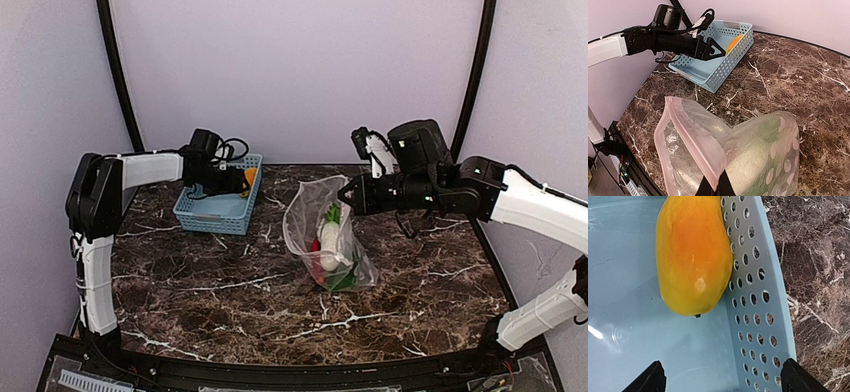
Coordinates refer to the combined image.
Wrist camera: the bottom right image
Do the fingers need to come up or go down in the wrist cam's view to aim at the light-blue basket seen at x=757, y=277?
Up.
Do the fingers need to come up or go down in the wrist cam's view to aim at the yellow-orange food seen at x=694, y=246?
Up.
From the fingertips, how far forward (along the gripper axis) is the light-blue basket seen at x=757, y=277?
About 5.1 cm.
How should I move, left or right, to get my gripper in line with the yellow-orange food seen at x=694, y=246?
Left.
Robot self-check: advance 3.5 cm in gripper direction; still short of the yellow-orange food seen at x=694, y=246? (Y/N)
Y.
